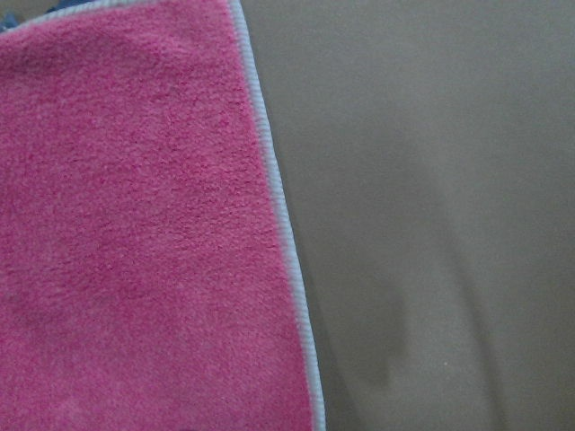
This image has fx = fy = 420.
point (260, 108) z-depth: 0.19 m
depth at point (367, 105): 0.19 m
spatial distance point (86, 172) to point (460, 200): 0.17 m
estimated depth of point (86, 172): 0.19 m
